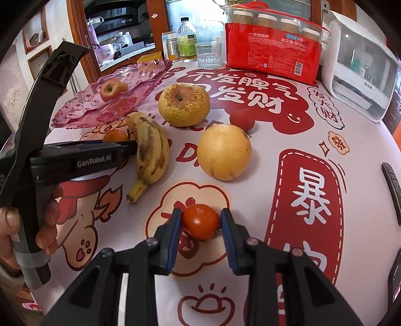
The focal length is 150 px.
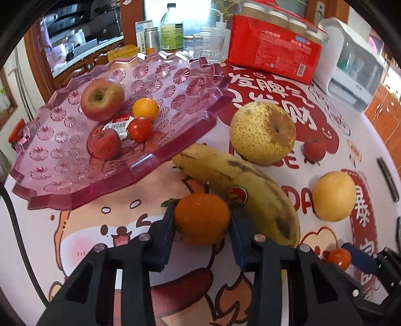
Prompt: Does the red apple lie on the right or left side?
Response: Left.

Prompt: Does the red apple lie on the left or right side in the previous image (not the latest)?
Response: Left.

